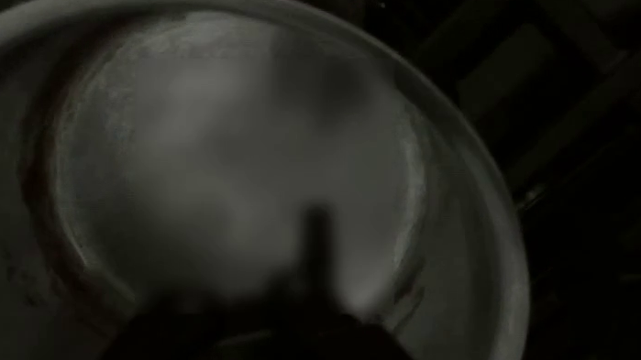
camera depth of the spot at (250, 106): 21.2 centimeters
the spot at (469, 319) depth (from camera): 18.1 centimeters
the spot at (129, 296) camera depth: 23.5 centimeters
